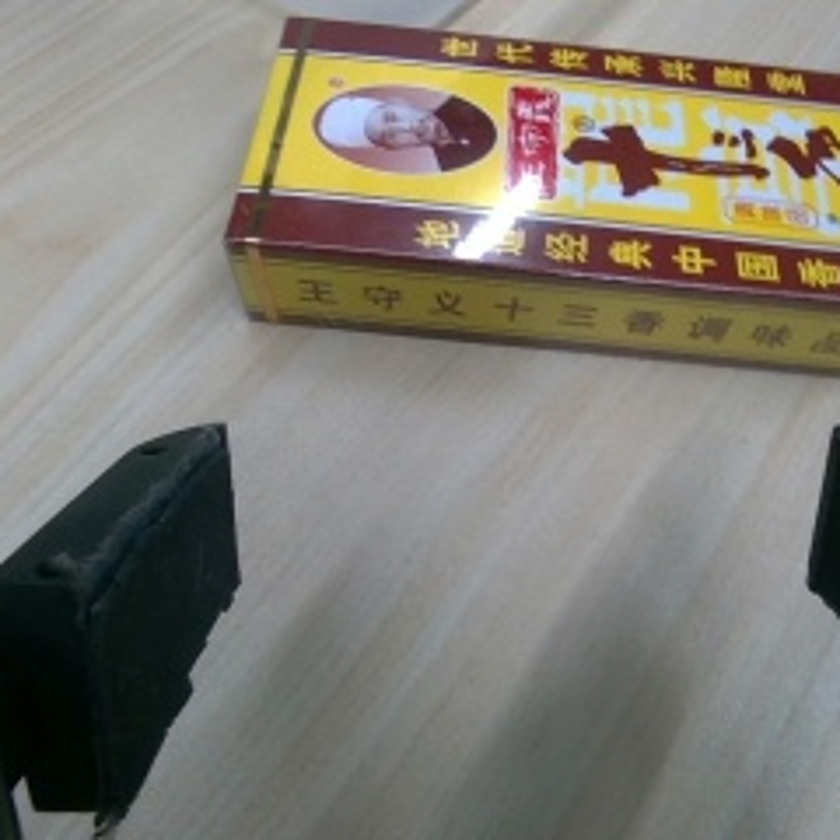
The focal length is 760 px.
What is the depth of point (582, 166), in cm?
13.5
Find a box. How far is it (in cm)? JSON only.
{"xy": [516, 190], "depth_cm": 13.2}
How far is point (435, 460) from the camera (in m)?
0.137
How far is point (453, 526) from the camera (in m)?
0.132
